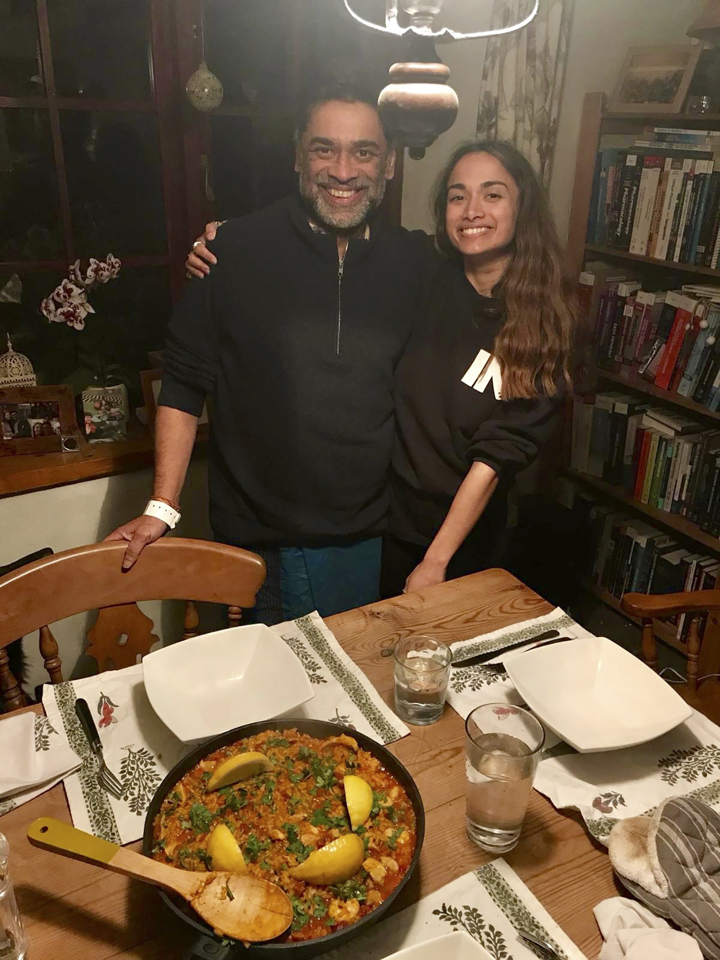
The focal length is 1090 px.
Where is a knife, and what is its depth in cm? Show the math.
Pixel: (503, 649)
Edge pixels: (450, 665), (559, 631)
Size in pixels = √((559 − 450)² + (665 − 631)²) = 114 px
True size ≈ 14.6 cm
Depth = focal length × true size ÷ size in pixels = 1090 × 14.6 ÷ 114 = 139.6 cm
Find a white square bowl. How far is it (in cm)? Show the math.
Pixel: (596, 694)
Edge pixels: (506, 667), (687, 719)
Size in pixels = √((687 − 506)² + (719 − 667)²) = 188 px
True size ≈ 22.6 cm
Depth = focal length × true size ÷ size in pixels = 1090 × 22.6 ÷ 188 = 131.0 cm
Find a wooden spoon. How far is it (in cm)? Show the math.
Pixel: (199, 888)
Edge pixels: (30, 827), (289, 922)
Size in pixels = √((289 − 30)² + (922 − 827)²) = 276 px
True size ≈ 25.0 cm
Depth = focal length × true size ÷ size in pixels = 1090 × 25.0 ÷ 276 = 98.7 cm
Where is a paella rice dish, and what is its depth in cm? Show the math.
Pixel: (294, 825)
Edge pixels: (167, 796), (413, 852)
Size in pixels = √((413 − 167)² + (852 − 796)²) = 252 px
True size ≈ 25.2 cm
Depth = focal length × true size ÷ size in pixels = 1090 × 25.2 ÷ 252 = 109.0 cm
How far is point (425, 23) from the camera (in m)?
1.172
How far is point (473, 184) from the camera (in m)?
1.721
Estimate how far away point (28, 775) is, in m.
1.183
